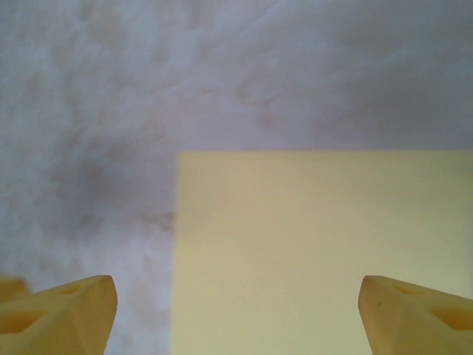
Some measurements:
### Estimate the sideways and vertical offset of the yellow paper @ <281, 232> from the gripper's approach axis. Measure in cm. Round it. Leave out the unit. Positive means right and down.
(+3, +4)

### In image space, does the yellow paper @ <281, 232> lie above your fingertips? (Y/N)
Y.

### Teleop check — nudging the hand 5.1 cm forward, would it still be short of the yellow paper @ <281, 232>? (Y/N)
Y.

